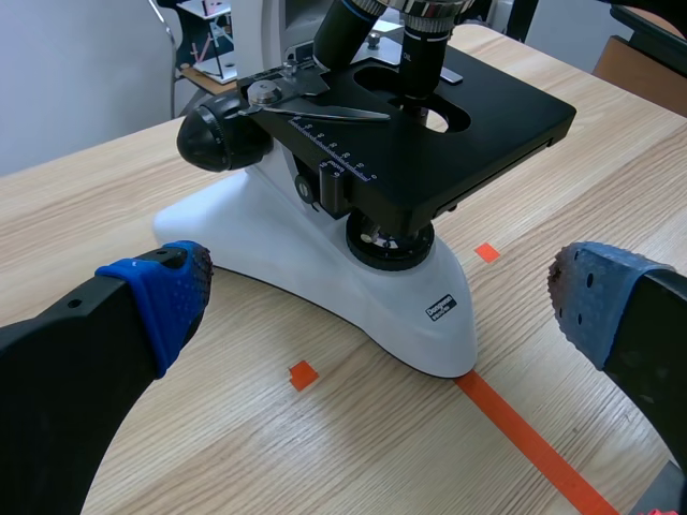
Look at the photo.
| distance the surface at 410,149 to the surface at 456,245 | 23.1 centimetres |
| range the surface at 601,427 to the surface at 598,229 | 22.2 centimetres |
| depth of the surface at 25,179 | 46.2 centimetres |
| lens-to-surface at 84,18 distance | 115.1 centimetres |
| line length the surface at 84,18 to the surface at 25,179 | 97.7 centimetres |
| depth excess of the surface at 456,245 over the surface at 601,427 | 11.2 centimetres |
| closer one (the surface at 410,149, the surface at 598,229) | The surface at 410,149 |
